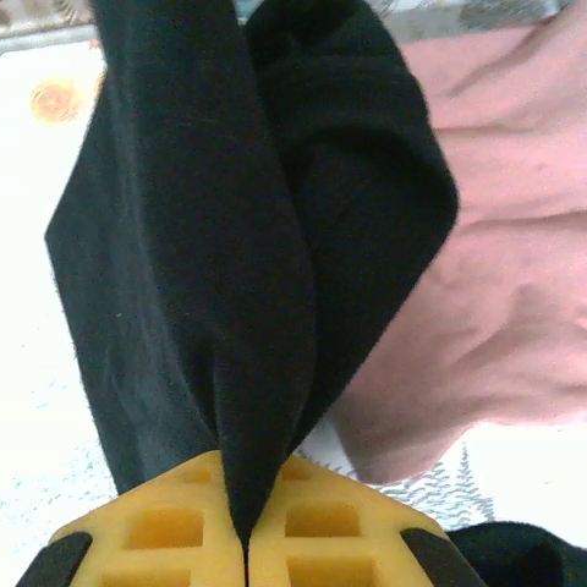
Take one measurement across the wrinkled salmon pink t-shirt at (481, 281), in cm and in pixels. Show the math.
True size ≈ 20.5 cm
Endpoints: (481, 34), (481, 422)
Size in the image = 422 - 34 = 388 px
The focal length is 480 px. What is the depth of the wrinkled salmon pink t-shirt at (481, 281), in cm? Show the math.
Distance = focal length * true size / size in the image = 480 * 20.5 / 388 = 25.4 cm
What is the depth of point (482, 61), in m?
0.25
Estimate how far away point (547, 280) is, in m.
0.23
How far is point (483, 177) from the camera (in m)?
0.24
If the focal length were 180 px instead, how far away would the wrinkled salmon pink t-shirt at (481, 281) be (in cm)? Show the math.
Distance = focal length * true size / size in the image = 180 * 20.5 / 388 = 9.5 cm
